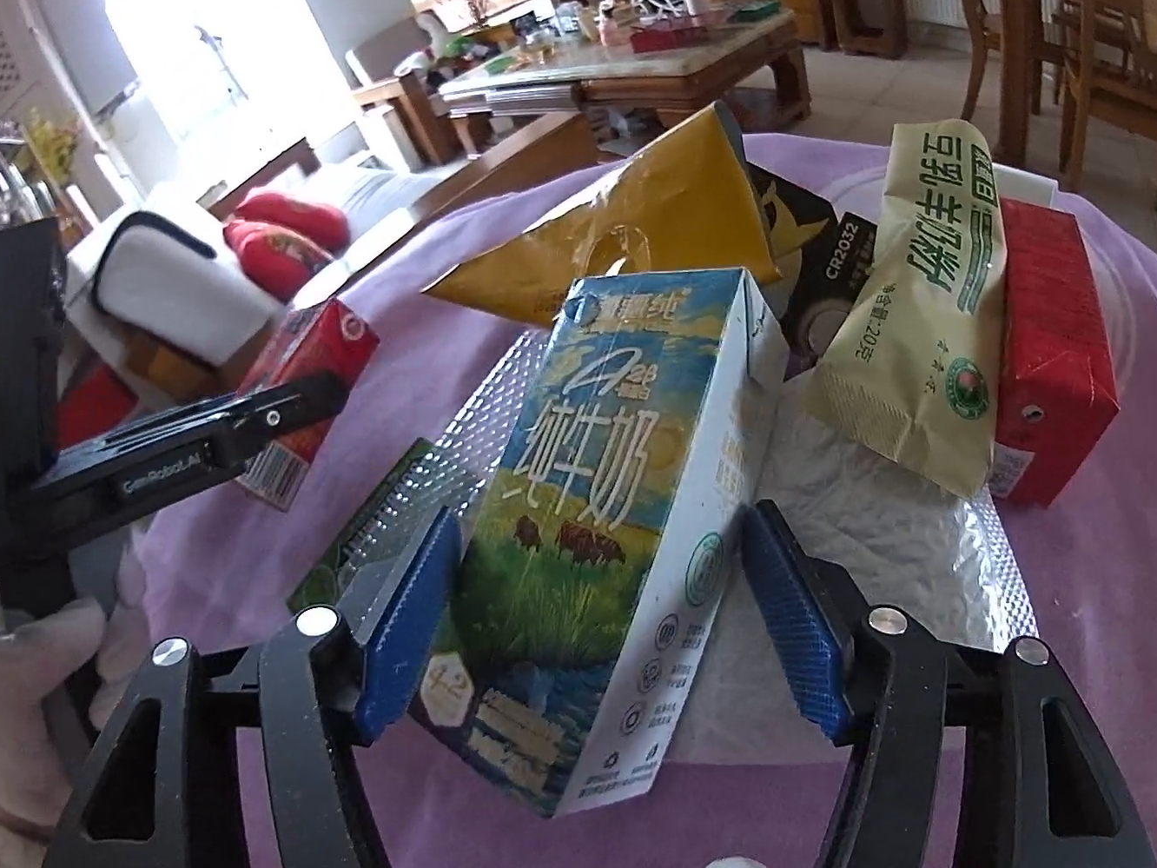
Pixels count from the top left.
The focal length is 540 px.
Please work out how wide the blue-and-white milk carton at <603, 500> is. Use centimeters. About 5.7 centimeters, judging by the image.
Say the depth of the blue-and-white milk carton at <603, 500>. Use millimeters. It's roughly 100 millimeters from the lens.
